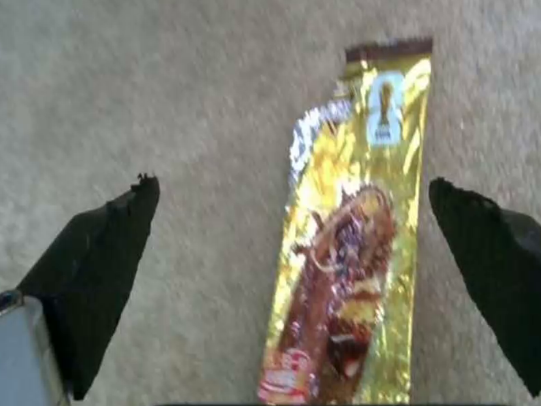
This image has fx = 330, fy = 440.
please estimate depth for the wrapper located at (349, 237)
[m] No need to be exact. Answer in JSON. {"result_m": 0.18}
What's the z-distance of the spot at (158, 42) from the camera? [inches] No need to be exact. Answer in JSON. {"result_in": 9}
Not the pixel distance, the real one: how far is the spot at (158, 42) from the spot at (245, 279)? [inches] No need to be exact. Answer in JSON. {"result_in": 5}
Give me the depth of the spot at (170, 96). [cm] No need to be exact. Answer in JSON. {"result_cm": 22}
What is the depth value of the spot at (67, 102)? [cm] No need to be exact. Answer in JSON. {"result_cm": 23}
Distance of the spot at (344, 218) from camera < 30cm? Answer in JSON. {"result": true}
